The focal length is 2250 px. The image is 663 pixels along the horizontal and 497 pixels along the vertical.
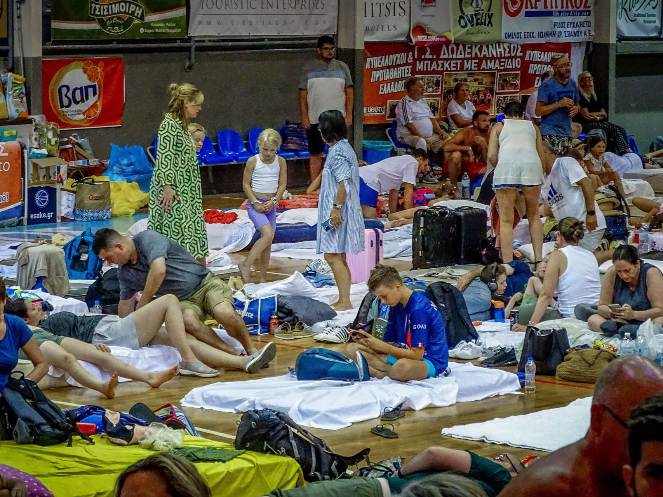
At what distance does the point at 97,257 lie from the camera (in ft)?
64.2

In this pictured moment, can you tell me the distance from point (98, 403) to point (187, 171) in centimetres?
430

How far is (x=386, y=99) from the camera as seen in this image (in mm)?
35779

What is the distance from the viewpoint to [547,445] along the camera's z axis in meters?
11.7

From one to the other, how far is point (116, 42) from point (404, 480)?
21.1 meters

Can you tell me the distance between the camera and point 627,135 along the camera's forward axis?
42139 mm

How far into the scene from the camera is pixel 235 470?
10.3m

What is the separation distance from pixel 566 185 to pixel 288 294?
506 centimetres

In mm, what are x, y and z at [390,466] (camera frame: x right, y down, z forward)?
(267, 977, 10095)

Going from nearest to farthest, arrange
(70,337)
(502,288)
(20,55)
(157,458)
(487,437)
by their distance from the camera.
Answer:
1. (157,458)
2. (487,437)
3. (70,337)
4. (502,288)
5. (20,55)

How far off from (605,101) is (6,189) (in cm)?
1764

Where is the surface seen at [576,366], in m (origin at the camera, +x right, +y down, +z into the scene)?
(1.58, 0.76, 14.50)

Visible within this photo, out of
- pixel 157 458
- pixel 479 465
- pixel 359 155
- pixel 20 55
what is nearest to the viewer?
pixel 157 458

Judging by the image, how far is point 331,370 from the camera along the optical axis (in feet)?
46.2

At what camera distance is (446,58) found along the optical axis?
37.3 meters

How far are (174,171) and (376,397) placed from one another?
4.65 metres

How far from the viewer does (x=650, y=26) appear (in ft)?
139

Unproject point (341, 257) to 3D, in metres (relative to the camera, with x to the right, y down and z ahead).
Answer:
(0.08, 0.07, 18.55)

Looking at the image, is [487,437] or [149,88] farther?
[149,88]

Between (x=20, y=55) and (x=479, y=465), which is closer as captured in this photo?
(x=479, y=465)

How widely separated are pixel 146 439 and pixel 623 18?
103 feet

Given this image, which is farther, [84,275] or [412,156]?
[412,156]

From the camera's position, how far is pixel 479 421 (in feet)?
42.4
